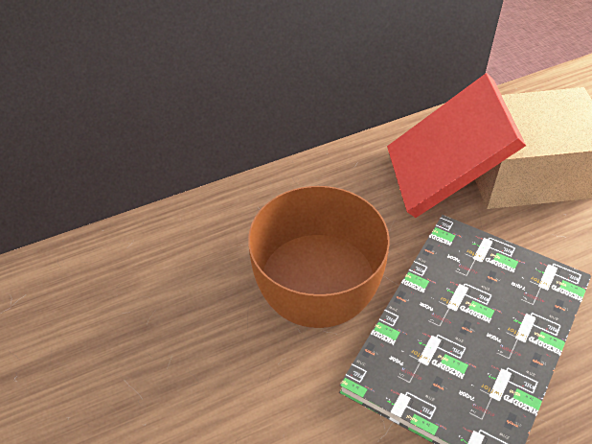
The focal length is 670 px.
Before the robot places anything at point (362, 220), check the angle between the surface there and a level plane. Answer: ~86 deg
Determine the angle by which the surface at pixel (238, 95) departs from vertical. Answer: ~0 deg
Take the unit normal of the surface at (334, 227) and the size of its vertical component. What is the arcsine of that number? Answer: ~14 deg
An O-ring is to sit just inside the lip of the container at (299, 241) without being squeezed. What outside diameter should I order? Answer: ~11.1 centimetres
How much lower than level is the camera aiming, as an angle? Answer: ~50 deg
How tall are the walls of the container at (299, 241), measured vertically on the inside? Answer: ~5.7 centimetres
